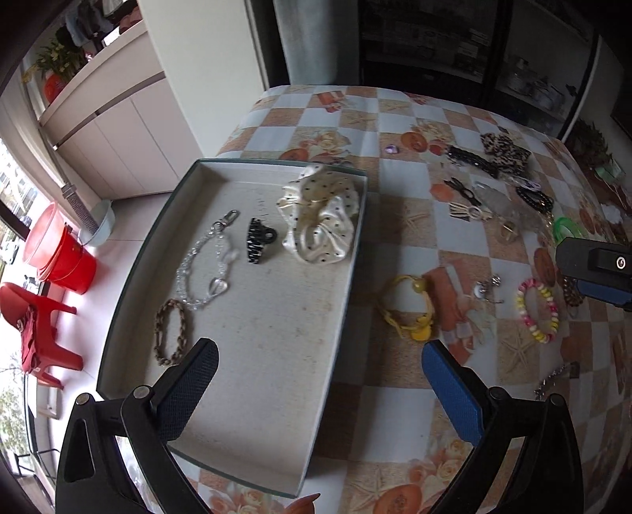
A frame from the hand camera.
[INFO] pixel (x=360, y=179) camera distance: 23.1 centimetres
[INFO] pixel (x=439, y=115) depth (from camera): 33.3 centimetres
[INFO] nearer of pixel (x=245, y=339) and pixel (x=153, y=191): Pixel (x=245, y=339)
[INFO] range to pixel (x=458, y=383): 6.9 centimetres
[INFO] camera-to-pixel (x=212, y=102) distance: 46.7 centimetres
